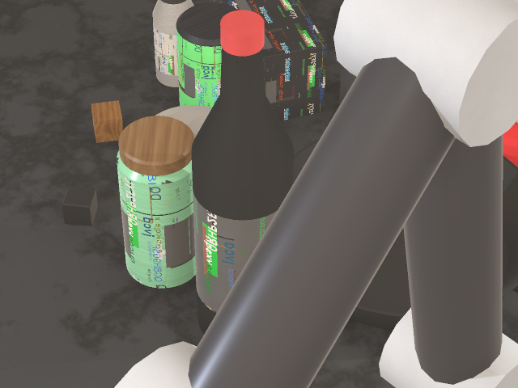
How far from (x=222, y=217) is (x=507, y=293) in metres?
0.252

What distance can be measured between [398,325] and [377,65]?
0.286 m

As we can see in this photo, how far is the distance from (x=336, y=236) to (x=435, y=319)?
0.200 m

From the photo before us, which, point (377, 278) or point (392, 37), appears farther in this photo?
point (377, 278)

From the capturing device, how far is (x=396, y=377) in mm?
860

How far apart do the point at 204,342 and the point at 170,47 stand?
2.312 feet

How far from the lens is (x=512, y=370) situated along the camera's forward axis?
823 mm

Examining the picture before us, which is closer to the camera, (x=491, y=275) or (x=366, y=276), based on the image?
(x=366, y=276)

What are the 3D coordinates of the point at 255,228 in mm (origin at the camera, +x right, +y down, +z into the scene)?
(-3, 26, 974)

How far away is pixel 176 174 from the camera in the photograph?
103.3 cm

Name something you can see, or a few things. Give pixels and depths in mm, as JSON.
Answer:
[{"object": "jar", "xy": [157, 200], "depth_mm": 1041}]

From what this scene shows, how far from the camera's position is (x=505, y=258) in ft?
3.748

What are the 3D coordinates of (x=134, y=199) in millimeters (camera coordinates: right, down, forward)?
(-99, 4, 1047)

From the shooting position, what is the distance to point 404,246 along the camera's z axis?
1152 mm

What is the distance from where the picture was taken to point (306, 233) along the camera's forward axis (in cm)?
60.2

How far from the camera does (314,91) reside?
4.166 ft

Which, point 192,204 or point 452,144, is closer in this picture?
point 452,144

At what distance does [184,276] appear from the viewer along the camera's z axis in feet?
3.645
